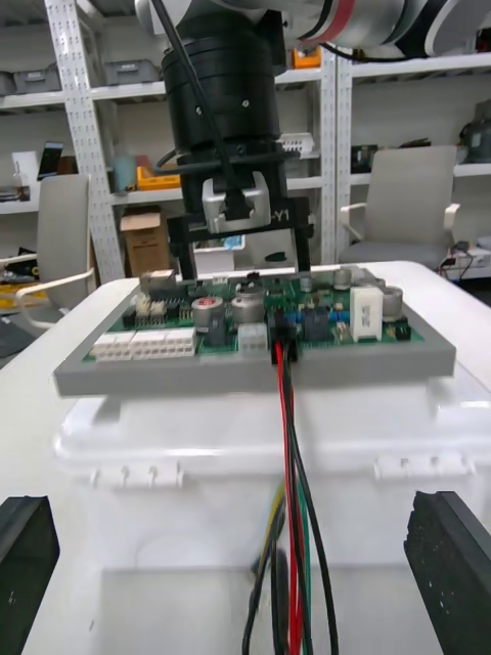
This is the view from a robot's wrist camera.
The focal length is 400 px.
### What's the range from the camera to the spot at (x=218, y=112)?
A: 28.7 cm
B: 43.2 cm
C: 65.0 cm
A

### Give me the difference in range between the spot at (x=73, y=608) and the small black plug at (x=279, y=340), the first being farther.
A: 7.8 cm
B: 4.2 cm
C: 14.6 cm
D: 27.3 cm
B

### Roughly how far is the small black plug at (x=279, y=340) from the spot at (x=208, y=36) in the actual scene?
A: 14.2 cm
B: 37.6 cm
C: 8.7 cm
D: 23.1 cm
D

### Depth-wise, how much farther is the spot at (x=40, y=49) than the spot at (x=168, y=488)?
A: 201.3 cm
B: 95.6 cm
A

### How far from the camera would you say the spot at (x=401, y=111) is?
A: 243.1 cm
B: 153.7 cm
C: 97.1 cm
A

